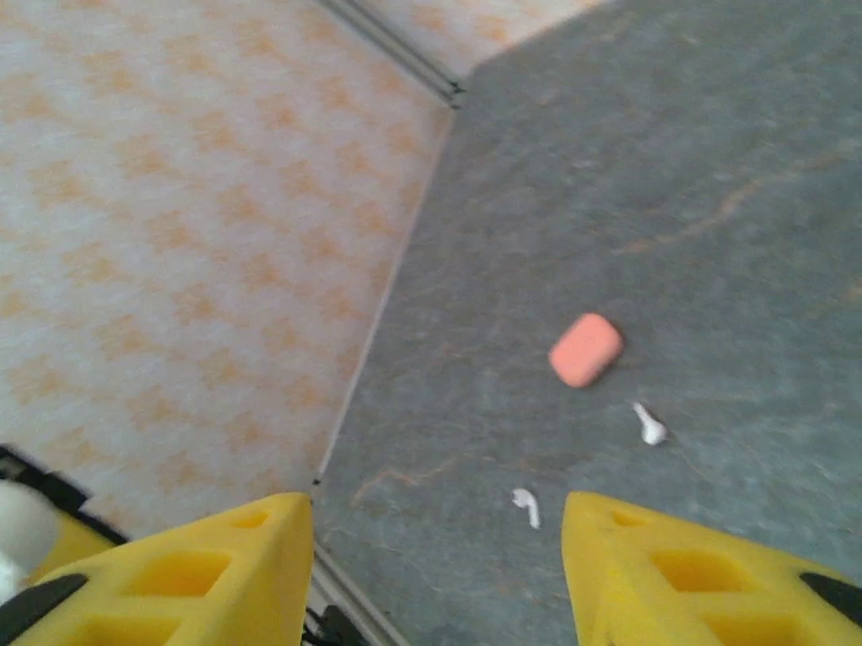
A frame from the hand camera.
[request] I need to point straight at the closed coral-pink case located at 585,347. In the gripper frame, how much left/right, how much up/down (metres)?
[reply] Move 0.12 metres to the right and 0.13 metres down.
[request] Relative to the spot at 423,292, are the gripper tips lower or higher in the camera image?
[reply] The gripper tips are lower in the camera image.
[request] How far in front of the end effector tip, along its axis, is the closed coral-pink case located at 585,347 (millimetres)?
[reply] 302 millimetres ahead.
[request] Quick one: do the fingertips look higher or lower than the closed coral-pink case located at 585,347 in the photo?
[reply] The fingertips are lower in the photo.
